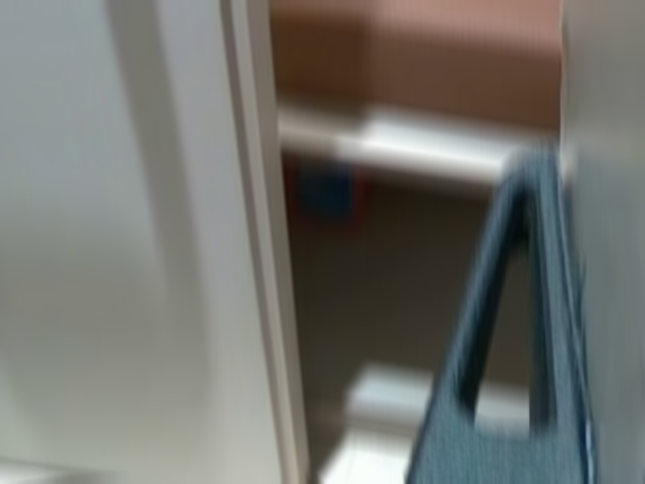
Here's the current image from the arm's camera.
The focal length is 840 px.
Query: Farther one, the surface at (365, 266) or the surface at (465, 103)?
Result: surface at (365, 266)
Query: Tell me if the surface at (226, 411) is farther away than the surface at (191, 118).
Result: yes
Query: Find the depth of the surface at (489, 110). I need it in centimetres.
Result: 67.7
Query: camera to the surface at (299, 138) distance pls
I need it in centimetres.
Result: 69.6
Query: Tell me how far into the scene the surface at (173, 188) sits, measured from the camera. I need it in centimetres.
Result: 62.9
